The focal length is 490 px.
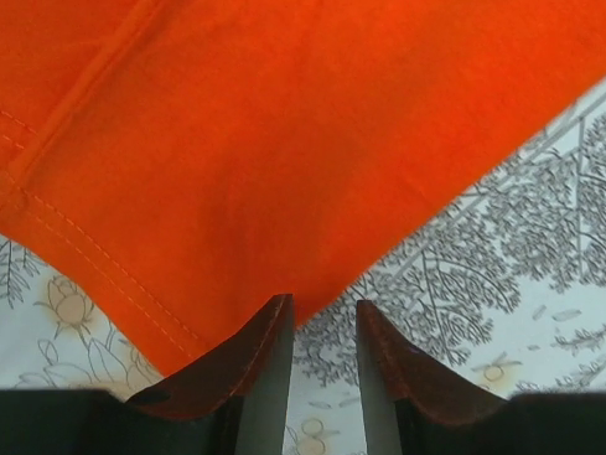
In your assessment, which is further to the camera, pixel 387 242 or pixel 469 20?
pixel 387 242

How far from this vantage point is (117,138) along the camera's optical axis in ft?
0.47

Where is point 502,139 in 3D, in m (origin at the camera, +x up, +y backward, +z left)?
(0.026, -0.140, -0.058)

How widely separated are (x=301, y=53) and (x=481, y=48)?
0.157 ft

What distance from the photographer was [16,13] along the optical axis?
0.14m

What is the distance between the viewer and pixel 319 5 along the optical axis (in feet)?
0.41

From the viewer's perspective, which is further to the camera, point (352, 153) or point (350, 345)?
point (350, 345)

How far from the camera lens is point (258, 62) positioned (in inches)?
5.26

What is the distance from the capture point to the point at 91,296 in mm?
157

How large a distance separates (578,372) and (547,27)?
12.0 centimetres

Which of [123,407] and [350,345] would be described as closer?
[123,407]

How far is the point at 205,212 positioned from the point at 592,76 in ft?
0.39

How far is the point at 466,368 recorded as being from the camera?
0.17 m

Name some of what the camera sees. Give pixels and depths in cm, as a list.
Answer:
- cloth (311, 97): 13.5 cm

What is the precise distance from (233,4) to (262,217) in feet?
0.19

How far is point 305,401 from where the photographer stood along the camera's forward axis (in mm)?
182

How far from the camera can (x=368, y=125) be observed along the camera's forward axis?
0.450 ft

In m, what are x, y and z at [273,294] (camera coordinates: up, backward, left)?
(-0.022, -0.156, 0.009)
